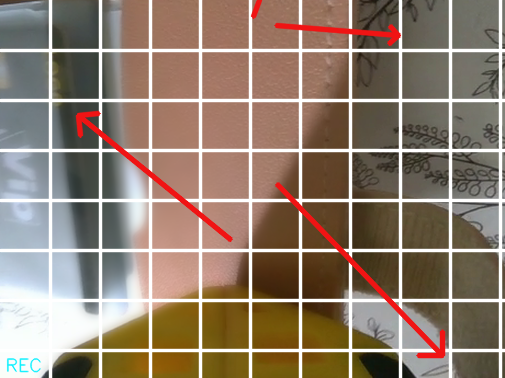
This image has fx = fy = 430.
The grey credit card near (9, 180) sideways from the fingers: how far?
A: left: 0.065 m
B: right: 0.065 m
A
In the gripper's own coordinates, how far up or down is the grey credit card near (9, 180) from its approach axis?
Up: 0.007 m
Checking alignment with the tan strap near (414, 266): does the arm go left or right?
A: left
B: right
B
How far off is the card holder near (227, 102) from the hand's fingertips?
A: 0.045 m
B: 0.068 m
A
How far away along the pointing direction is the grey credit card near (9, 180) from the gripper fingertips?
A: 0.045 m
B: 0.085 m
A
